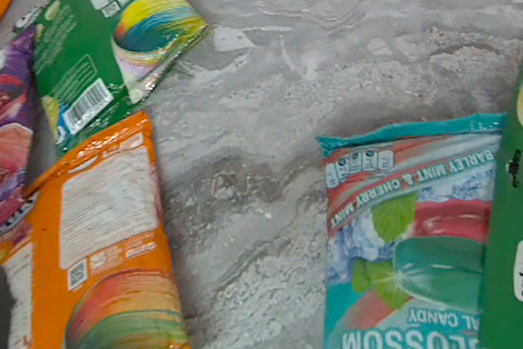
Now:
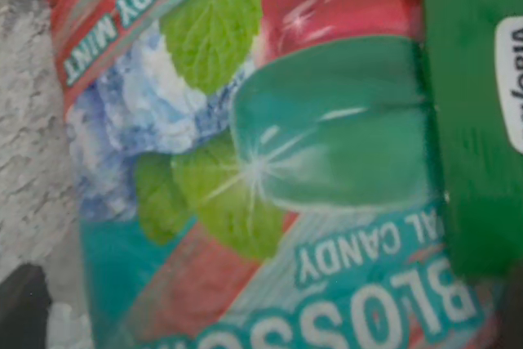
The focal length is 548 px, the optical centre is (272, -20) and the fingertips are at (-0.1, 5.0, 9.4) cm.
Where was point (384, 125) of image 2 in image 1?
[460, 275]
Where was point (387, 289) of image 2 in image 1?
[445, 337]
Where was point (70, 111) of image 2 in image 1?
[330, 239]
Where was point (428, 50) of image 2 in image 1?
[487, 249]
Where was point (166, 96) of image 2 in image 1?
[369, 237]
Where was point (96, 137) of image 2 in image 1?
[339, 249]
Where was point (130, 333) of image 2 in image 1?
[340, 327]
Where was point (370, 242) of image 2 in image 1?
[442, 317]
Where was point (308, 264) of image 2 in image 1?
[413, 316]
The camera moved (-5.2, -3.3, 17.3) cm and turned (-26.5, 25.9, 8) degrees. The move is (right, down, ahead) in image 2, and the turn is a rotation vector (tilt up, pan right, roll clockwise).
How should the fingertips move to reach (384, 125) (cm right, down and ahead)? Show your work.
Match in image 1: (460, 275)
Lens distortion: small
Without the rotation = (460, 275) rotated by (26.5, -25.9, -8) degrees = (212, -20)
Parallax in x = 212 - 384 = -172 px
Pixels from centre = 212 - 272 = -60 px
Depth = (focal length * move right - pixels from centre * move ahead) / parallax = (548 * (-5.2) - (-60) * 17.3) / (-172) = (-2849.6 - (-1038)) / (-172) = -1811.6 / (-172) = 10.5 cm
Right of the camera ~ 2.2 cm
Down from the camera ~ 2.6 cm
From the fingertips = (right, down, depth) - fingertips = (2.2, 2.6, 10.5) - (-0.1, 5.0, 9.4) = (2.3, -2.4, 1.1) cm
Would closing now pinch that exact spot? no
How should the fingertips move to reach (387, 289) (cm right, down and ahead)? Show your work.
Match in image 1: (445, 337)
Lens distortion: small, but non-square pixels can throw off triangulation
Depth by eye ~ 9.1 cm
Right of the camera ~ 1.9 cm
Down from the camera ~ 4.8 cm
From the fingertips = (right, down, depth) - fingertips = (1.9, 4.8, 9.1) - (-0.1, 5.0, 9.4) = (2.0, -0.2, -0.3) cm
Would closing now pinch that exact spot? maybe
